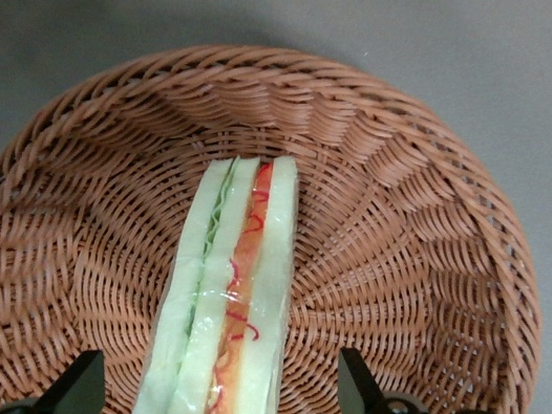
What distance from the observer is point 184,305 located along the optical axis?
167 mm

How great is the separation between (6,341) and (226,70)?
192 mm

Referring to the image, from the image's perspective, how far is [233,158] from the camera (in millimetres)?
216

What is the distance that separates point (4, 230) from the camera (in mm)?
204

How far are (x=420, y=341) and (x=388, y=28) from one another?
0.178 m

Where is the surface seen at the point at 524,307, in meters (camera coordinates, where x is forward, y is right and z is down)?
(0.191, 0.116, 0.047)

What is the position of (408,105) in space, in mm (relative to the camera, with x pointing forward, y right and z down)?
(169, 56, -43)

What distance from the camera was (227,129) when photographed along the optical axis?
21.8cm

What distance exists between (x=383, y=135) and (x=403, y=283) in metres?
0.093

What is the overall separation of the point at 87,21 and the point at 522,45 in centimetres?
23.6

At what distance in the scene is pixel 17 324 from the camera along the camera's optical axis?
0.229 meters

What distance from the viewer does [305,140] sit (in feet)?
0.713

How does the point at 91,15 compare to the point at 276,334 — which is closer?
the point at 276,334

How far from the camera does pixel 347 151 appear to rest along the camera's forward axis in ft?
0.695

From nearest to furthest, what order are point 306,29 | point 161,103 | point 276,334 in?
1. point 276,334
2. point 161,103
3. point 306,29

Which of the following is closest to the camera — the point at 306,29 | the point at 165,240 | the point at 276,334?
the point at 276,334

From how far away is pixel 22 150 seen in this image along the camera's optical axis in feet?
0.617

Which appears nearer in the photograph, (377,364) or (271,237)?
(271,237)

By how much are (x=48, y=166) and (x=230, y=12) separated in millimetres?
123

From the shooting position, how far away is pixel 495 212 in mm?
179

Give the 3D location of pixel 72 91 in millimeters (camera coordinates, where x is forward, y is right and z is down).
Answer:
(176, -89, -51)

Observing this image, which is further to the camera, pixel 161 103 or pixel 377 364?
pixel 377 364

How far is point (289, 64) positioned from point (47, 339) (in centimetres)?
21.2
